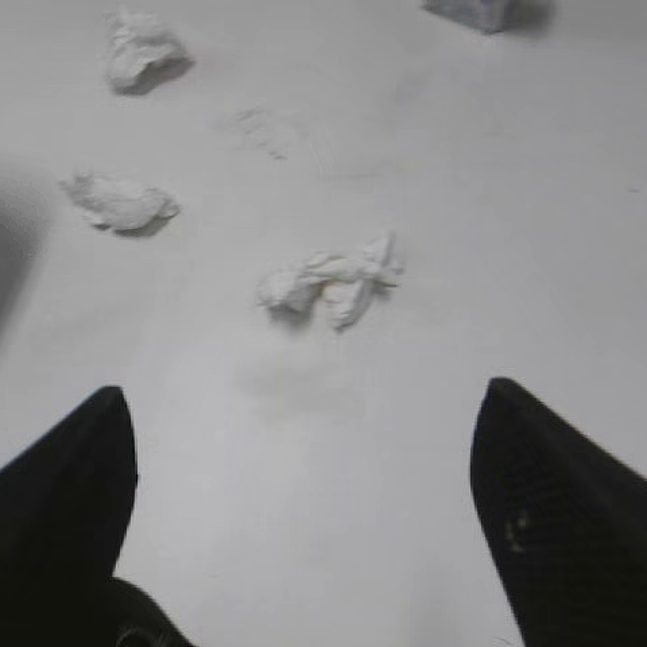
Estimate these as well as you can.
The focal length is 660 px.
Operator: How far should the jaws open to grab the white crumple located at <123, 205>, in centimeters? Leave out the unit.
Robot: 3.0
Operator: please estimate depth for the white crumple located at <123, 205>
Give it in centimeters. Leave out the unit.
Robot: 39.8
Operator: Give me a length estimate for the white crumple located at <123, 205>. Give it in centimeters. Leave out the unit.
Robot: 6.9
